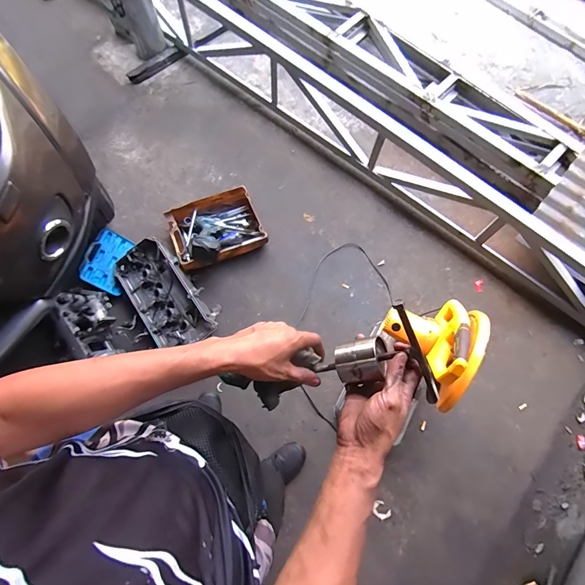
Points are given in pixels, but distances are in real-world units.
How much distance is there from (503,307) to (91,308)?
1.72 meters

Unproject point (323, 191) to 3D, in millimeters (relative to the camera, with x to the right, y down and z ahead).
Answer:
(154, -503, 1811)

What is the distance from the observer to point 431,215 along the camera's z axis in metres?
1.76

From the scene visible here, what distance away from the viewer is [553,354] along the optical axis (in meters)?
1.54

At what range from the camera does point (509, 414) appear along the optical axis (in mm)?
1499

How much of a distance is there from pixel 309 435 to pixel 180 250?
3.076 ft

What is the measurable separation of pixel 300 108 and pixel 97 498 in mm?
2078

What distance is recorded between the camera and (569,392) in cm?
148.7

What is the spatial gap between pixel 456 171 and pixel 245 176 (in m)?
0.97

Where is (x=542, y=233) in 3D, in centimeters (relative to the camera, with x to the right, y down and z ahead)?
(103.7, -24.6, 150.9)

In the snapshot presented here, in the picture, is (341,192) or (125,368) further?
(341,192)

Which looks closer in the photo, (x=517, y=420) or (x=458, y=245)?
(x=517, y=420)

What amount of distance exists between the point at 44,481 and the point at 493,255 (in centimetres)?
175.4

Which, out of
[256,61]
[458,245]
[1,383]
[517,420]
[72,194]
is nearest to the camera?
[1,383]

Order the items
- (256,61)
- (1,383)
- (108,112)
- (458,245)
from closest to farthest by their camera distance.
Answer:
(1,383) → (458,245) → (108,112) → (256,61)

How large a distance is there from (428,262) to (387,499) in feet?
3.32

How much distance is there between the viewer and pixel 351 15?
76.77 inches

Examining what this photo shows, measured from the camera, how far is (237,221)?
1715 millimetres

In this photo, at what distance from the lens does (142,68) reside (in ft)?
6.62

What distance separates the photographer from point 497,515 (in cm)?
132.2

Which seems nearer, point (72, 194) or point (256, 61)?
point (72, 194)

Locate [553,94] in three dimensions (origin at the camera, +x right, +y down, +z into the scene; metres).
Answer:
(1.489, -1.132, 2.077)

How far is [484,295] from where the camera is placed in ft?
5.34
